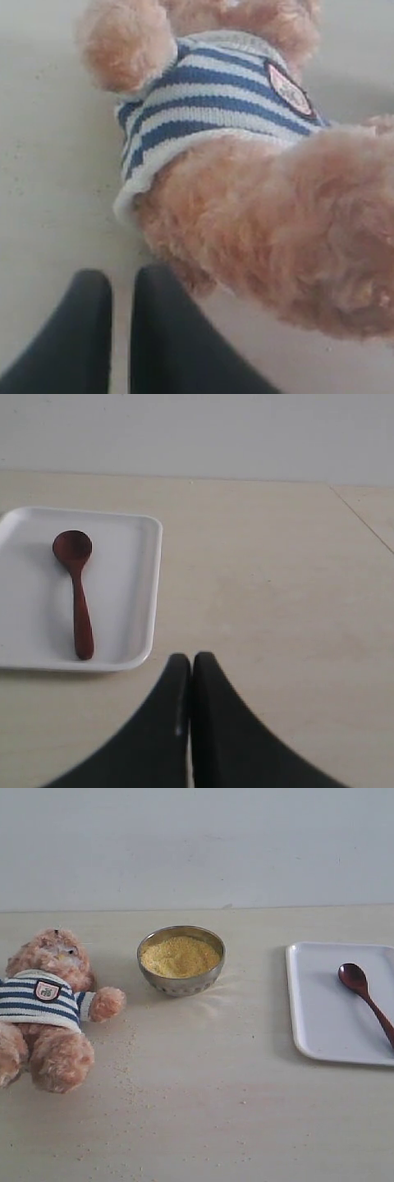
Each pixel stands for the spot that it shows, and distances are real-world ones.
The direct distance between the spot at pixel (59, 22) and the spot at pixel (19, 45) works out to 0.049 m.
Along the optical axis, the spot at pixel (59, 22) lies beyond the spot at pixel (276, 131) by 0.203 m.
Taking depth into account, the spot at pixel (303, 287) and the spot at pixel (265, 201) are 0.030 m apart.
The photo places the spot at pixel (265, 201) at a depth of 0.236 m.
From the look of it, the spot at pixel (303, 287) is 0.227 m from the camera.
